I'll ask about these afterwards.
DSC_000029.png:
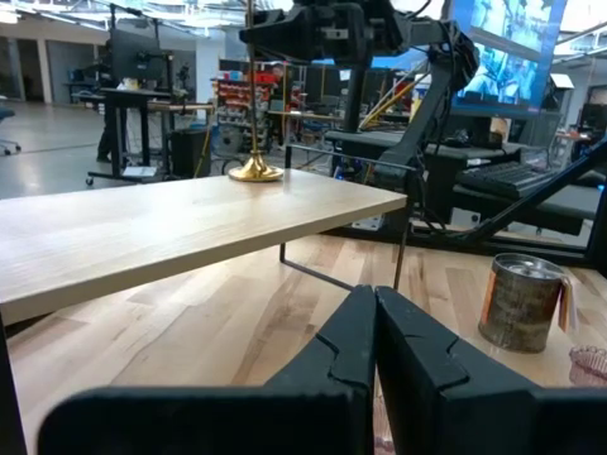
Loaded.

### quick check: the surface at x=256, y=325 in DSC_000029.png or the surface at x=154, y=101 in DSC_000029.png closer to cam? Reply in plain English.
The surface at x=256, y=325 in DSC_000029.png is nearer.

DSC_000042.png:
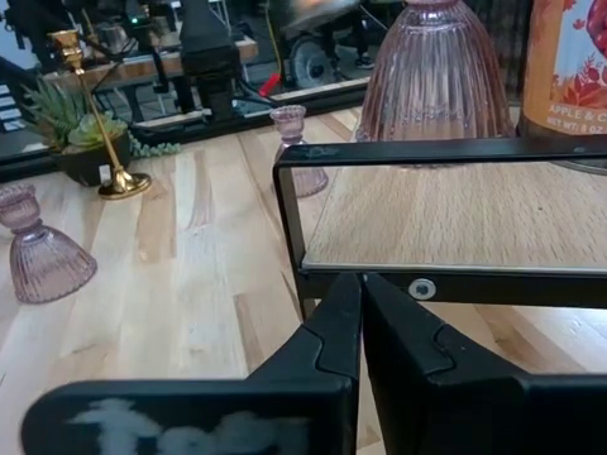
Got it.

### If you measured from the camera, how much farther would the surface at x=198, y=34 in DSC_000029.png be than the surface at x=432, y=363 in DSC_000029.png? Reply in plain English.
It's 366.9 cm deeper.

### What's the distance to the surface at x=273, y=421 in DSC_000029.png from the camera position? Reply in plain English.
Somewhere near 3.5 cm.

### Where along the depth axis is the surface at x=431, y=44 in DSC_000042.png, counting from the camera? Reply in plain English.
Approximately 15.3 cm.

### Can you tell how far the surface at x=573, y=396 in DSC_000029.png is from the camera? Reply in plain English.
The depth is 3.3 cm.

